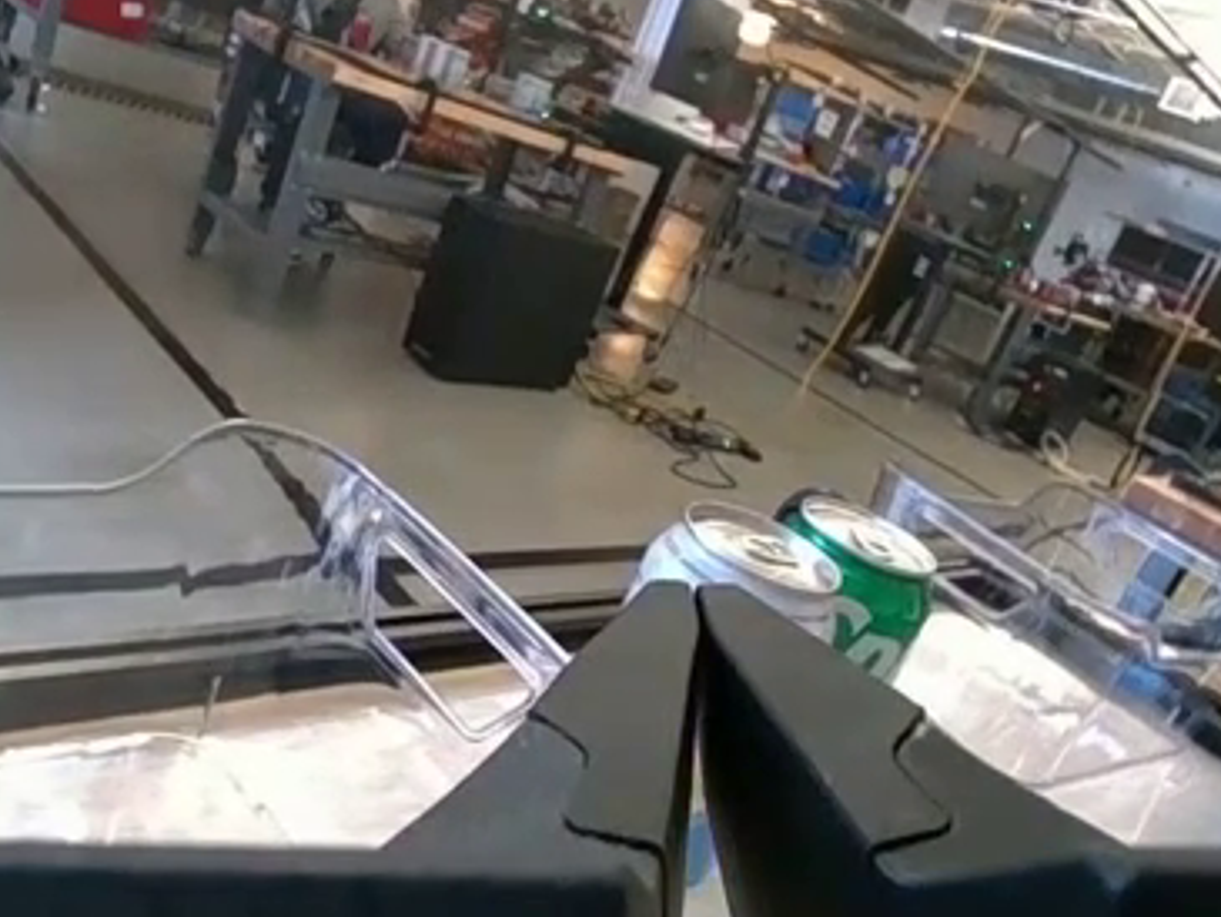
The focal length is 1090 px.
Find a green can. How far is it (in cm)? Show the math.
Pixel: (888, 567)
Endpoints: (841, 501), (905, 652)
Apparent size = sqrt((905 - 841)^2 + (652 - 501)^2) = 164 px
Real size ≈ 6.1 cm
Distance from the camera = focal length * real size / apparent size = 1090 * 6.1 / 164 = 40.5 cm
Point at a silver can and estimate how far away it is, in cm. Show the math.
Pixel: (724, 547)
Endpoints: (652, 543), (837, 587)
Apparent size = sqrt((837 - 652)^2 + (587 - 543)^2) = 190 px
Real size ≈ 6.1 cm
Distance from the camera = focal length * real size / apparent size = 1090 * 6.1 / 190 = 35.0 cm
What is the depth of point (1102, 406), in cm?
456.5
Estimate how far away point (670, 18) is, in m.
4.349
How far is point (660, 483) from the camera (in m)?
3.566
